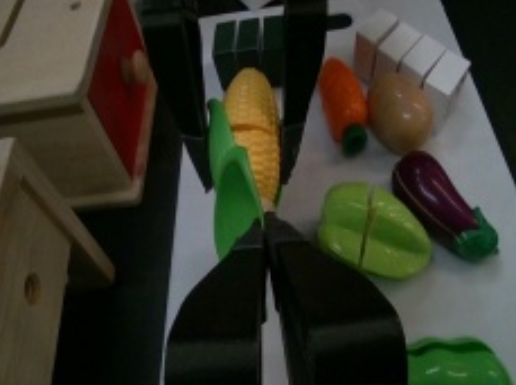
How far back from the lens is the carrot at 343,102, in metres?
0.270 metres
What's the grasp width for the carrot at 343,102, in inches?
1.1 inches
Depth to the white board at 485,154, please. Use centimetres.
26.2 centimetres
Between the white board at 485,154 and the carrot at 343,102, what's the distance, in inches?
4.3 inches
